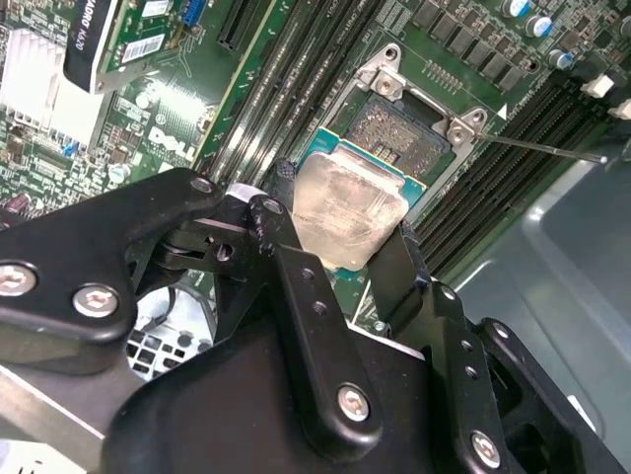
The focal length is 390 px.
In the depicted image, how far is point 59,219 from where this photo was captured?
7.0cm

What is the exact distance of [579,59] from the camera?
183 millimetres

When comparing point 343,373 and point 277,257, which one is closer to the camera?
point 343,373

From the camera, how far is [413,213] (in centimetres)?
22.9

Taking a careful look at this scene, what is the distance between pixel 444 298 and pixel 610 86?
140mm

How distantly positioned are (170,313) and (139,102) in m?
0.16

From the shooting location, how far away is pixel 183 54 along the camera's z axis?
18.5 centimetres

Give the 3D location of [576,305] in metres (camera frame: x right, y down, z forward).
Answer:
(0.120, 0.032, 0.177)

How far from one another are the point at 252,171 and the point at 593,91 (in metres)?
0.17

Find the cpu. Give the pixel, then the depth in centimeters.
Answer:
(345, 212), 14.4 centimeters

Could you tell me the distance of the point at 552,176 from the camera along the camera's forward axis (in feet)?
0.71

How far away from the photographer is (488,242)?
239mm

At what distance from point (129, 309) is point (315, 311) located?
0.110ft

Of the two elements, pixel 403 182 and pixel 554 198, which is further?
pixel 554 198

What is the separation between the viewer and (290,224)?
0.11 m

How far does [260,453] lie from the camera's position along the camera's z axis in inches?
2.16

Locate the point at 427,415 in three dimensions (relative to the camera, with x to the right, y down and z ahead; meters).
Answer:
(0.022, 0.035, 0.076)

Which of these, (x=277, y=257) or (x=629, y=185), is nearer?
(x=277, y=257)
